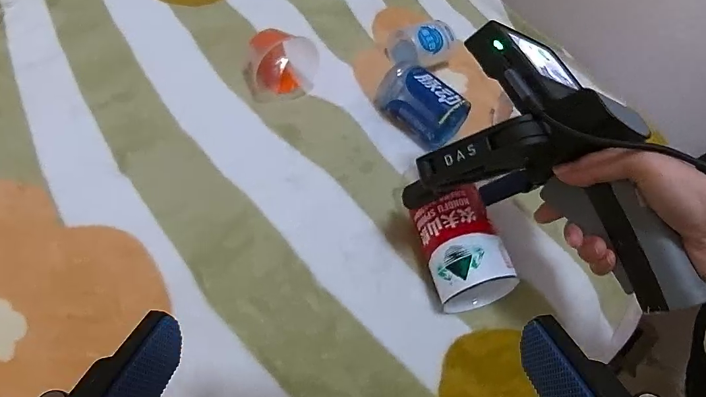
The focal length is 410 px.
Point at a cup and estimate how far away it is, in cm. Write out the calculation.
Location: (461, 249)
Endpoints: (427, 262), (500, 237)
Span in pixels = sqrt((500 - 427)^2 + (262 - 237)^2) = 77 px
Physical span: about 5.5 cm
Depth = focal length * physical span / span in pixels = 410 * 5.5 / 77 = 29.3 cm
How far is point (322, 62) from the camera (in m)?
0.45
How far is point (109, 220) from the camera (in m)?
0.27
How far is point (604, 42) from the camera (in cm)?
71.3
